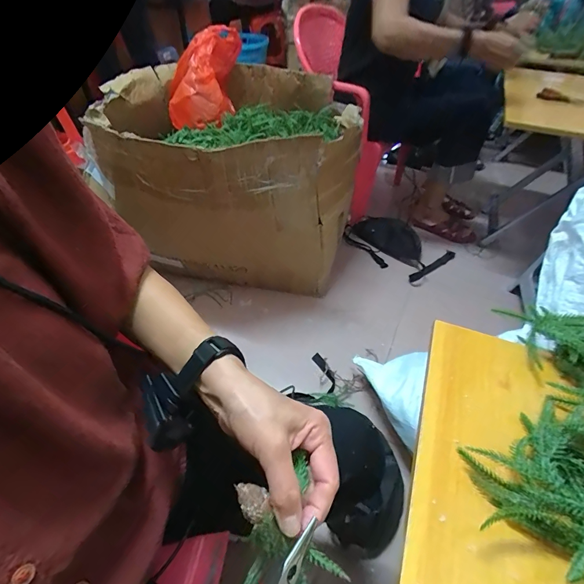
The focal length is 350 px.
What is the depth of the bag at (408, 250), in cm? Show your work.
Opposite edges: (358, 221), (435, 269)
True span ≈ 35.4 cm
Span in the image = √((435 - 358)² + (269 - 221)²) = 91 px
Distance = focal length · true span / span in the image = 350 · 35.4 / 91 = 136.2 cm
